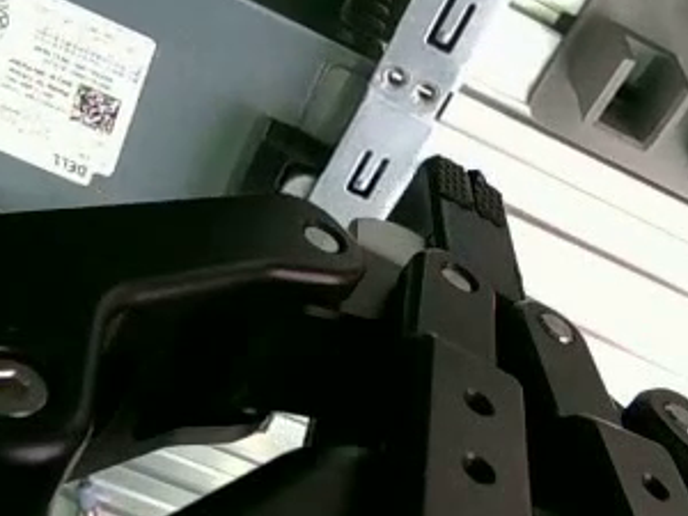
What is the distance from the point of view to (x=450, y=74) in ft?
0.602

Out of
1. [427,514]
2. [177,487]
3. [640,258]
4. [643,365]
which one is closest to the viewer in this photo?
[427,514]

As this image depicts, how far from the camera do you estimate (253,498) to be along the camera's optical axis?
0.263ft

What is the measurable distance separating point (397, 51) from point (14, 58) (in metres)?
0.088

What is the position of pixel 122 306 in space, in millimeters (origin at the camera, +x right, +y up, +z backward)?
(-22, -5, -90)

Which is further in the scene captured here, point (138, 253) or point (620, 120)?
point (620, 120)

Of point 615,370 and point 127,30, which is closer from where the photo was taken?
point 127,30

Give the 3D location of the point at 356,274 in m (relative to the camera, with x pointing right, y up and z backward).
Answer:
(0.002, -0.002, -0.115)

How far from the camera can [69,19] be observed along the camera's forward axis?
202 millimetres

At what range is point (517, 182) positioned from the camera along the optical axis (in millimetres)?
390

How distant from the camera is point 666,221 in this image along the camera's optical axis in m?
0.392

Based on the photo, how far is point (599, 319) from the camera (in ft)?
1.388

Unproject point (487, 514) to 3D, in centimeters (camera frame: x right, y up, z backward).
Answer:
(1.3, -2.2, -7.8)

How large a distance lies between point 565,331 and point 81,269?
6.8 centimetres

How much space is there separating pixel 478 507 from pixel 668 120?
0.271m

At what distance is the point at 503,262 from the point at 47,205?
132 mm

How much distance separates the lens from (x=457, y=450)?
3.33 inches

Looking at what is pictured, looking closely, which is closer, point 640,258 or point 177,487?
point 640,258

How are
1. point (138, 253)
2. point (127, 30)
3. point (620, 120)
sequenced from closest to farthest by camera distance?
1. point (138, 253)
2. point (127, 30)
3. point (620, 120)

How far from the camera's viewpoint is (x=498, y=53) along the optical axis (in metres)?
0.359

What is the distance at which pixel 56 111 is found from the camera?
0.214 metres

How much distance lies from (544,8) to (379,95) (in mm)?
186
